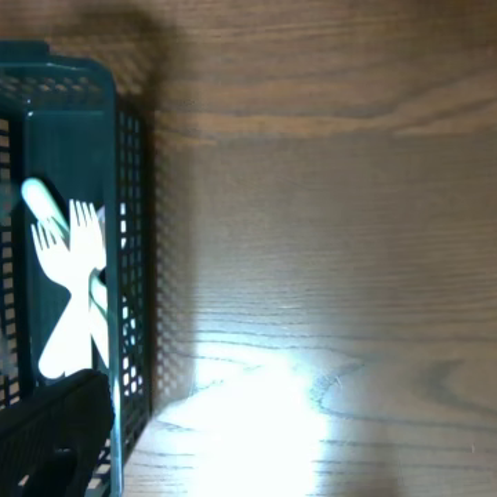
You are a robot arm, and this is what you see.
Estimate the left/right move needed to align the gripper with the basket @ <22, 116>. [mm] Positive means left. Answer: +226
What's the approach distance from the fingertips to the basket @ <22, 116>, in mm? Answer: 290
